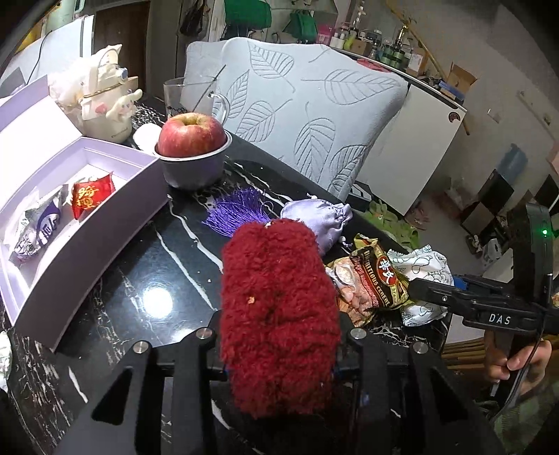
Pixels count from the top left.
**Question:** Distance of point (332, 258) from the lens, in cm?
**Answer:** It's about 21.5cm away.

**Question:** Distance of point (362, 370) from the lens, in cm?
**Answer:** It's about 5.7cm away.

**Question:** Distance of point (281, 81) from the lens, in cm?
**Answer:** It's about 38.1cm away.

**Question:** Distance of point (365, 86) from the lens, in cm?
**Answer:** It's about 29.7cm away.

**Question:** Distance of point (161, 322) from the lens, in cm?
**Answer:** It's about 14.4cm away.

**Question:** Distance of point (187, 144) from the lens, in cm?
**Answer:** It's about 18.8cm away.

